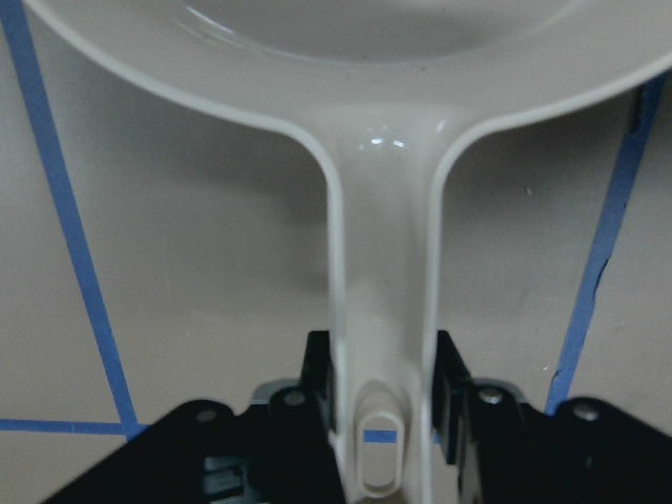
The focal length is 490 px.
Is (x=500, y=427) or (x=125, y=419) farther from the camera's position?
(x=125, y=419)

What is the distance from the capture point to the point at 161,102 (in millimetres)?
198

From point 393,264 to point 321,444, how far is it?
0.082 m

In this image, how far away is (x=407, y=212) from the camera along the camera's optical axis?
161 millimetres

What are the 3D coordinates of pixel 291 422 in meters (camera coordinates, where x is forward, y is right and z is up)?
(0.097, -0.010, -0.034)

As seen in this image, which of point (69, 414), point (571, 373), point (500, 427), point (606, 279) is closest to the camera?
point (500, 427)

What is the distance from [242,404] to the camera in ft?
0.861

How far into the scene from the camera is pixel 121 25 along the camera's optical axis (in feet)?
0.477

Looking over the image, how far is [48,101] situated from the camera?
0.653 ft

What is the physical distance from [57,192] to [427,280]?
168 mm

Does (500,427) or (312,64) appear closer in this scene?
(500,427)

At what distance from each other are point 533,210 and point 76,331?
22.9 centimetres

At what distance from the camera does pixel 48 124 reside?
20.3 centimetres

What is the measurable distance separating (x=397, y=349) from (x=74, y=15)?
0.453 feet

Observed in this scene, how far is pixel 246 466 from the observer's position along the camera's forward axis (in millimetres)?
93

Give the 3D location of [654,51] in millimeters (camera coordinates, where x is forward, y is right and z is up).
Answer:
(134, 87, 55)

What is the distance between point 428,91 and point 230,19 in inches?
2.97

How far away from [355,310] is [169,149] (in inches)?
4.29

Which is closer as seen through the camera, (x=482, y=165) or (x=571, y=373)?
(x=482, y=165)

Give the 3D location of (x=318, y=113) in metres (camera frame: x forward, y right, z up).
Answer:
(0.156, -0.007, 0.044)

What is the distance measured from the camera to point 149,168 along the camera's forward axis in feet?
0.688

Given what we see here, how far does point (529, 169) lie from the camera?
20.4 centimetres

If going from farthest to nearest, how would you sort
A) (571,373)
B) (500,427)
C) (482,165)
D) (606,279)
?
(571,373)
(606,279)
(482,165)
(500,427)
